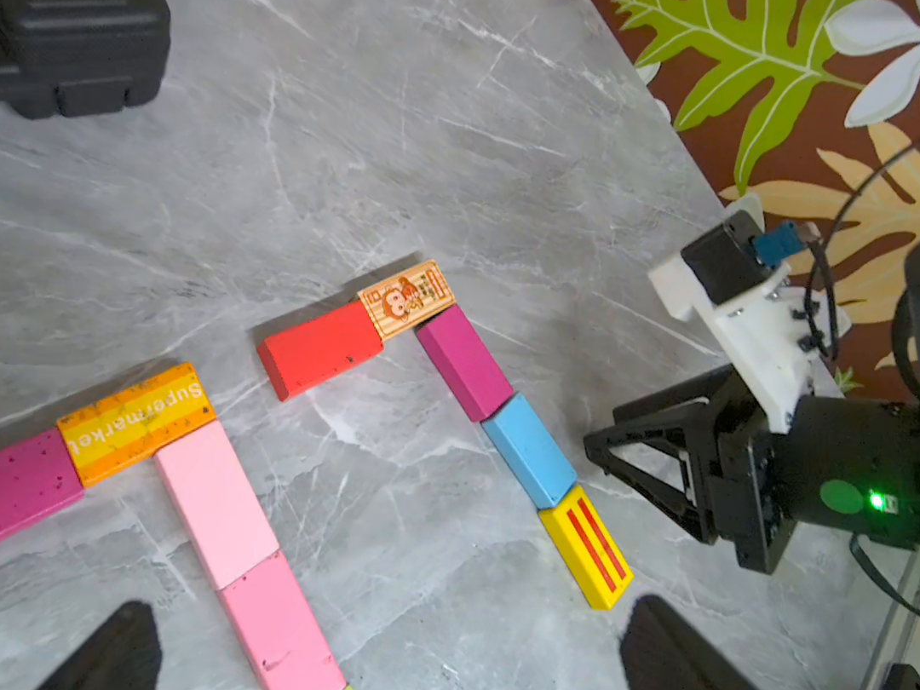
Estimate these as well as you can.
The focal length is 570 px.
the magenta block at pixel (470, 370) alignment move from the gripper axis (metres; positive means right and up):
[0.047, -0.091]
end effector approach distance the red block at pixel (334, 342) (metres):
0.197
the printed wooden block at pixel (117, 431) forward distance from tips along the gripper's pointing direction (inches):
5.1
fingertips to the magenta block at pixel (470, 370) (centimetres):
24.1
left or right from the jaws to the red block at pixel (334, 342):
left
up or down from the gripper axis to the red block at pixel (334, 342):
down
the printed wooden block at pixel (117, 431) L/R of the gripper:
left
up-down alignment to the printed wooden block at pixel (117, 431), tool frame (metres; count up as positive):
-0.061
